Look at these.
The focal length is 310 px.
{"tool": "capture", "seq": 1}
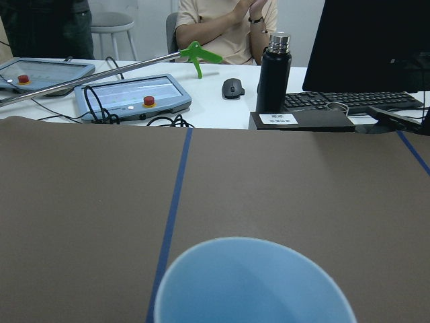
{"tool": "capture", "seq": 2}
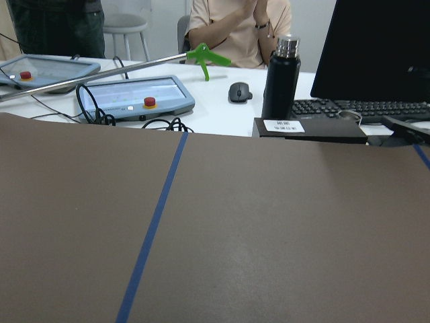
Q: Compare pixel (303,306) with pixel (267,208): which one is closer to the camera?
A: pixel (303,306)
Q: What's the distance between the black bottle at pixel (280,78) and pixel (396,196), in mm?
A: 348 millimeters
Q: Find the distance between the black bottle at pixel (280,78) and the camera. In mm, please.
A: 672 millimeters
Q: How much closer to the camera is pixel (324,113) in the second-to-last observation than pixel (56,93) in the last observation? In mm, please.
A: 146 millimeters
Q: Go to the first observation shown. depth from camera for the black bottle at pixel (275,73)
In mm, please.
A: 718 millimeters
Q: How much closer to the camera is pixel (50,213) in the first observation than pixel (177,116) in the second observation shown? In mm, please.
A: 420 millimeters
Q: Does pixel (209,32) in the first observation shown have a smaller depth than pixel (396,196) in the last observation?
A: no
